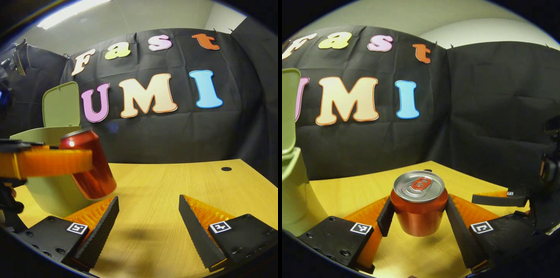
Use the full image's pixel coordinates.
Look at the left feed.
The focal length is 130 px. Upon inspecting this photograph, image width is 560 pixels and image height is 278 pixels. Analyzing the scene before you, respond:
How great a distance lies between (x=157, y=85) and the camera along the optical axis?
2.444 feet

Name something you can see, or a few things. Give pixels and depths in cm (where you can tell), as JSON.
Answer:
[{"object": "pop can", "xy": [100, 174]}, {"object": "bench", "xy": [172, 185], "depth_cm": 48.5}, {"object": "green garbage bin", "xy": [54, 193]}]

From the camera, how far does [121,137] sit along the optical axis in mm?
892

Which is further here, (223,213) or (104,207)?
(104,207)

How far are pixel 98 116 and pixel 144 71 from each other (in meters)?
0.53

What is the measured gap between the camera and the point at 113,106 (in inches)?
34.67

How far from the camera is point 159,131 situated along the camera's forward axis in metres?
0.78

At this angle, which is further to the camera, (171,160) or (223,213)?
(171,160)

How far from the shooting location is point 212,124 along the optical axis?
647 millimetres

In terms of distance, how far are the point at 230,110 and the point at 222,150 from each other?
11.53 inches

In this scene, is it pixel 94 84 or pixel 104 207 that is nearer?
pixel 104 207

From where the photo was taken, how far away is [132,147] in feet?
2.87

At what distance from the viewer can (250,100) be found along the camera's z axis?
1.694ft

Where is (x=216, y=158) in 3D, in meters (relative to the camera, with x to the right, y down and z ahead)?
(0.504, 0.140, 0.675)

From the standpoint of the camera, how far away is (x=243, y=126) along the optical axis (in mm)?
570

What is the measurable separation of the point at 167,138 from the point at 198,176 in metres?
0.34

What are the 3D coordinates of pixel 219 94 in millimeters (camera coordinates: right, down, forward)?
(491, -326, 599)

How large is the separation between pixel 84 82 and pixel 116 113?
1.829 feet
